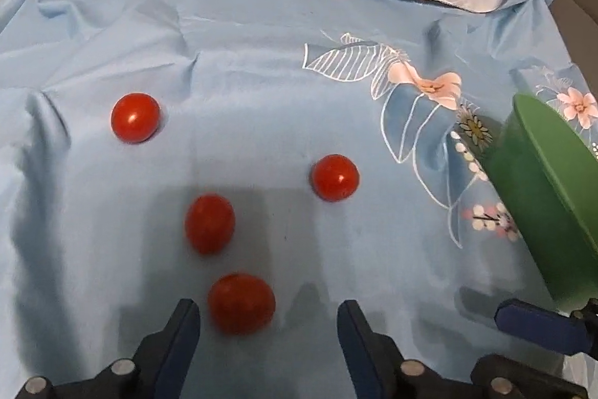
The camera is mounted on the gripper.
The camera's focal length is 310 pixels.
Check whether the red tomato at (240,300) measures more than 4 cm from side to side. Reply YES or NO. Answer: NO
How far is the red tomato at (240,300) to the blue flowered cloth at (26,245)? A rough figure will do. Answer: About 10 cm
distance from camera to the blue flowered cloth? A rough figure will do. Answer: About 11 cm
